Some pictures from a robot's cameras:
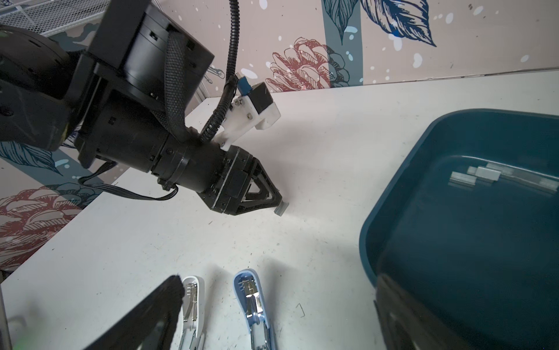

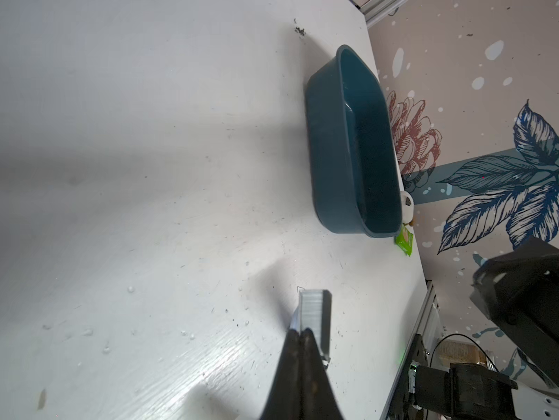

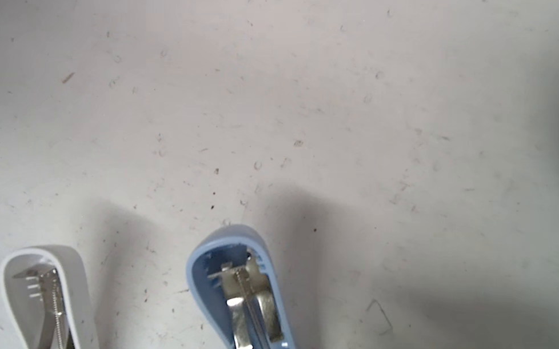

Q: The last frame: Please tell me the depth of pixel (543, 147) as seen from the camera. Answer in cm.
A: 16.2
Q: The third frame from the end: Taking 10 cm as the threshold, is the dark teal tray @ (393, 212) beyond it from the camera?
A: yes
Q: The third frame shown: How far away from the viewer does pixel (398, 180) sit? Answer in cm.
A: 16.8
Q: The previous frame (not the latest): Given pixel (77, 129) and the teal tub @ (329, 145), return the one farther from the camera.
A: teal tub @ (329, 145)
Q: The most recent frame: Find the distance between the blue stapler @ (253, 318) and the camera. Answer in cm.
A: 13.8
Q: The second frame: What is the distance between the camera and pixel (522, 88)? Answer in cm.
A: 44.3
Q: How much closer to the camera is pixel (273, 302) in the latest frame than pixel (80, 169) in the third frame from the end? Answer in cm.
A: 42.8
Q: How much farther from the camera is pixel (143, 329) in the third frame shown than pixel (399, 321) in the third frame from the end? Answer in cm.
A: 9.3
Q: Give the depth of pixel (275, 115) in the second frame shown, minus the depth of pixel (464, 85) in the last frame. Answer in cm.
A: 10.4
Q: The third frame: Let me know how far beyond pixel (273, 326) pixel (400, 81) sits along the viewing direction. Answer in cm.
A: 4.5
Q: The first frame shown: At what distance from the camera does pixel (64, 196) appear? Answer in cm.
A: 54.6
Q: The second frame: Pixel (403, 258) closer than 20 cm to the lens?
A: no
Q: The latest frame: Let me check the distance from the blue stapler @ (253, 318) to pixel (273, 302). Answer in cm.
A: 0.9
